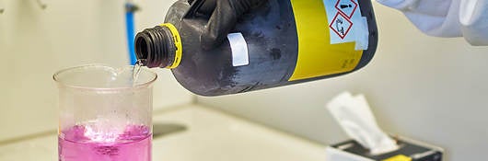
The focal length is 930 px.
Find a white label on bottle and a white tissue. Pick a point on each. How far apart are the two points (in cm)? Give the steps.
White label on bottle: at (238, 50), depth: about 102.1 cm
White tissue: at (360, 122), depth: about 137.8 cm
Offset in the image plane: about 20.3 cm
Depth offset = 137.8 - 102.1 = 35.7 cm
Straight-line distance = sqrt(offset in the image plane^2 + depth offset^2) = sqrt(20.3^2 + 35.7^2) = 41.1 cm
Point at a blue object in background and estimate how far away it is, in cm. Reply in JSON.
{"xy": [131, 30], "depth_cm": 162.2}
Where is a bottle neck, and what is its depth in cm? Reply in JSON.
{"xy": [159, 46], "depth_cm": 99.6}
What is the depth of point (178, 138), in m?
1.596
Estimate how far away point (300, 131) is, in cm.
157.3
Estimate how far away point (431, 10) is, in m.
1.106
